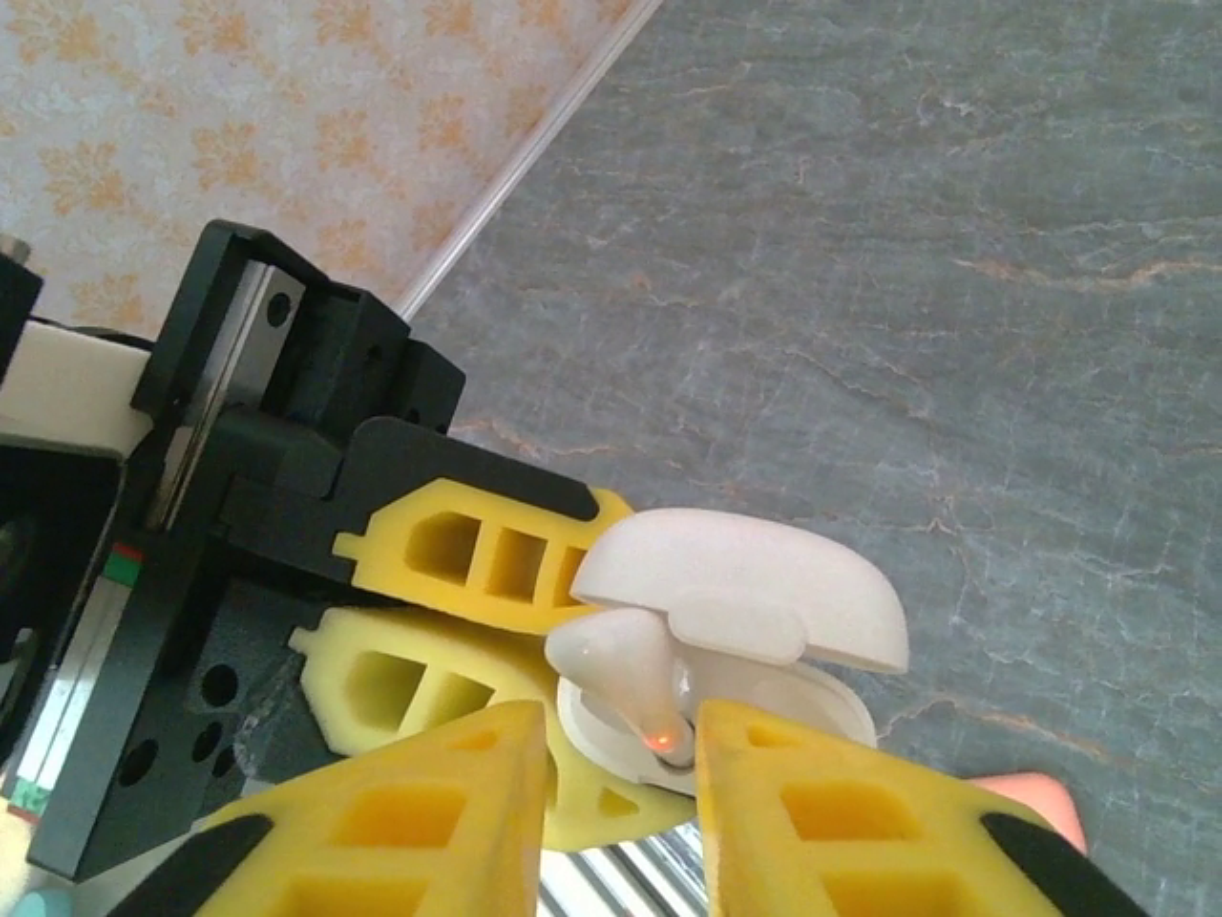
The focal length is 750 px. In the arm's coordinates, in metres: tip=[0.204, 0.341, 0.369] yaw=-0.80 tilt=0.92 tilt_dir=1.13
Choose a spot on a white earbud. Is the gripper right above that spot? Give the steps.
White earbud: at (627, 671)
Where the gripper would land: (630, 733)
Gap right in the picture ~ 0.003 m
Gap up in the picture ~ 0.007 m
Picture right, in the arm's axes = (cos(yaw), sin(yaw)) = (cos(-0.80), sin(-0.80)) = (0.697, -0.717)
Picture up, in the arm's axes = (-sin(yaw), cos(yaw)) = (0.717, 0.697)
Move = gap right * picture right + gap up * picture up = 0.003 * (0.697, -0.717) + 0.007 * (0.717, 0.697) = (0.007, 0.003) m
Goal = tip + move = (0.204, 0.341) + (0.007, 0.003) = (0.211, 0.344) m
Length of the move = sqrt(0.007**2 + 0.003**2) = 0.008 m
Lined up (within 0.02 m)? 0.008 < 0.02, so yes
